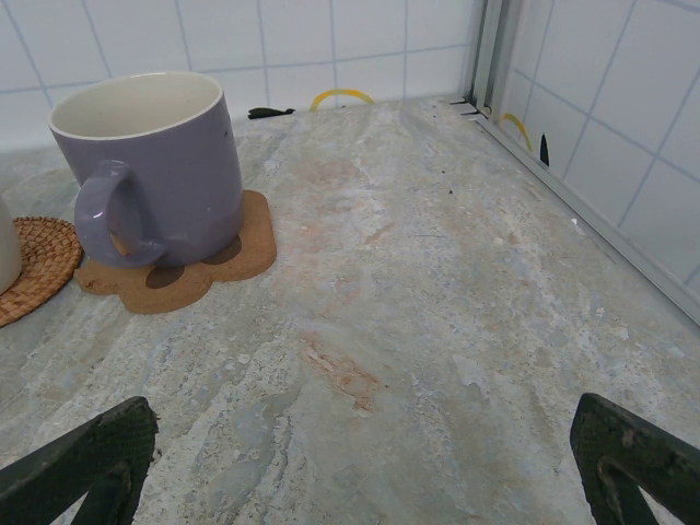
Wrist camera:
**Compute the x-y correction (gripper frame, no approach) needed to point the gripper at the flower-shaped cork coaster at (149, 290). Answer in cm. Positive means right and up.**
[-12.0, -4.7]

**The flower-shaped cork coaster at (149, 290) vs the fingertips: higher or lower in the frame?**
higher

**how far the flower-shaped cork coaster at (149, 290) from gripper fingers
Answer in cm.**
18.9

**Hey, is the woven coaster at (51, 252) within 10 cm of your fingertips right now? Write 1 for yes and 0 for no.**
0

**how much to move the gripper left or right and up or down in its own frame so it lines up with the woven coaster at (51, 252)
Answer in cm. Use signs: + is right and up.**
[-19.5, -3.8]

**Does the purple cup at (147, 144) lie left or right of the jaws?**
left

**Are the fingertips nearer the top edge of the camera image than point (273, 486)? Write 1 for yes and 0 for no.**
1

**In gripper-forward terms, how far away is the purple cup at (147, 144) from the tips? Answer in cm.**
12.8

